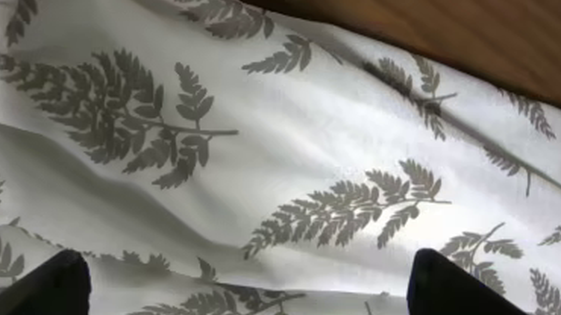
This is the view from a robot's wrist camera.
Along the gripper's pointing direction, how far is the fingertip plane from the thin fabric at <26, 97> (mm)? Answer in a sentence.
In the pointing direction, the distance still to close between the jaws and the thin fabric at <26, 97> is 91 mm.

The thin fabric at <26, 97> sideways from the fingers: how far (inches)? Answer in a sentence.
In the left-right direction, the thin fabric at <26, 97> is displaced from the claw by 3.1 in to the left.

